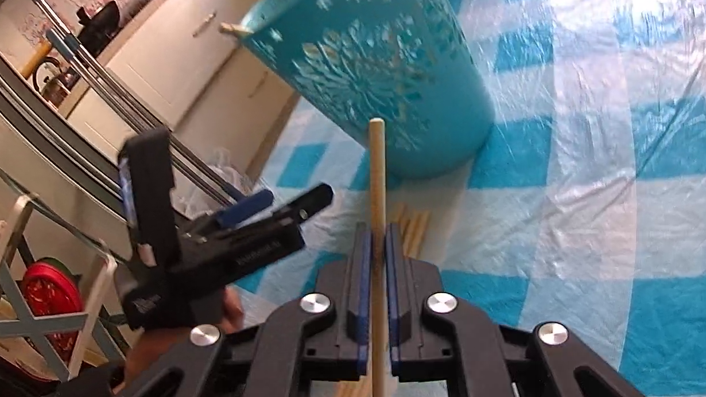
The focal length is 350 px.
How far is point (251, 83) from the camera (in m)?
1.323
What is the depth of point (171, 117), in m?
1.036
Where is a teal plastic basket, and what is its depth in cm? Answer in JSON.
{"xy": [361, 29], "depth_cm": 16.4}
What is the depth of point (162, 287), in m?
0.158
